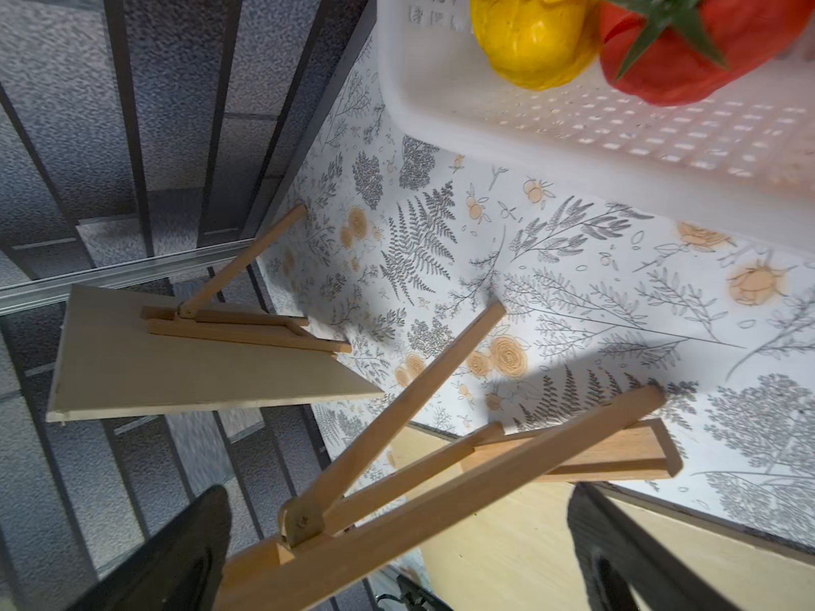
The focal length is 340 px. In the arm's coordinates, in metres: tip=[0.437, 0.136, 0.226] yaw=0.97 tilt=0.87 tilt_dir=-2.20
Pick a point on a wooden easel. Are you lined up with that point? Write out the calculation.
Wooden easel: at (301, 565)
Where the gripper would land if lowered vertically: (657, 295)
Offset right in the picture ≈ -0.041 m
Offset up in the picture ≈ -0.063 m
Picture right, in the arm's axes = (cos(yaw), sin(yaw)) = (cos(0.97), sin(0.97)) = (0.565, 0.825)
Picture up, in the arm's axes = (-sin(yaw), cos(yaw)) = (-0.825, 0.565)
Move = offset right × picture right + offset up × picture up = -0.041 × (0.565, 0.825) + (-0.063) × (-0.825, 0.565) = (0.029, -0.069) m
Target = tip + move = (0.437, 0.136) + (0.029, -0.069) = (0.466, 0.067) m
Length of the move = √(0.029² + (-0.069)²) = 0.075 m
Lined up (within 0.02 m)? 0.075 ≥ 0.02, so no
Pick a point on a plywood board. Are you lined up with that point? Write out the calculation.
Plywood board: at (125, 372)
Where the gripper would land if lowered vertically: (657, 295)
Offset right in the picture ≈ -0.291 m
Offset up in the picture ≈ -0.089 m
Picture right, in the arm's axes = (cos(yaw), sin(yaw)) = (cos(0.97), sin(0.97)) = (0.565, 0.825)
Picture up, in the arm's axes = (-sin(yaw), cos(yaw)) = (-0.825, 0.565)
Move = offset right × picture right + offset up × picture up = -0.291 × (0.565, 0.825) + (-0.089) × (-0.825, 0.565) = (-0.091, -0.290) m
Target = tip + move = (0.437, 0.136) + (-0.091, -0.290) = (0.346, -0.154) m
Length of the move = √((-0.091)² + (-0.290)²) = 0.304 m
Lined up (within 0.02 m)? 0.304 ≥ 0.02, so no
